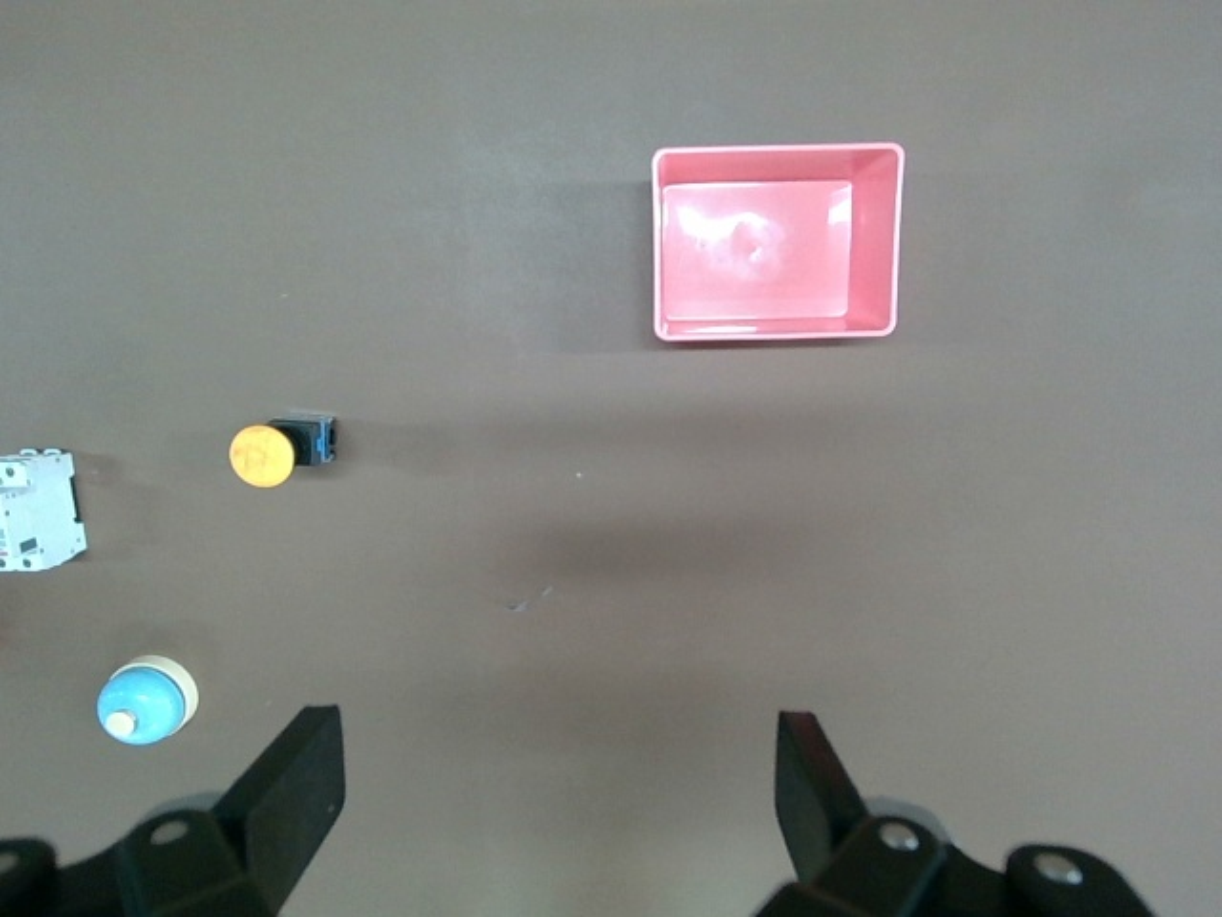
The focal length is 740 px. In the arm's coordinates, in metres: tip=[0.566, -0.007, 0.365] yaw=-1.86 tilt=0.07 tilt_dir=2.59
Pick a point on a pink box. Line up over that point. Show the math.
Pink box: pixel (766, 249)
Where the gripper would land: (604, 450)
Gap right in the image ~ 0.111 m
Gap up in the image ~ 0.138 m
Image right, in the arm's axes = (cos(yaw), sin(yaw)) = (cos(-1.86), sin(-1.86)) = (-0.285, -0.958)
Image up, in the arm's axes = (-sin(yaw), cos(yaw)) = (0.958, -0.285)
Move = gap right * image right + gap up * image up = 0.111 * (-0.285, -0.958) + 0.138 * (0.958, -0.285) = (0.101, -0.146) m
Target = tip + move = (0.566, -0.007) + (0.101, -0.146) = (0.667, -0.153) m
Length of the move = sqrt(0.101**2 + (-0.146)**2) = 0.178 m
Lined up before moving (within 0.02 m)? 0.178 >= 0.02, so no
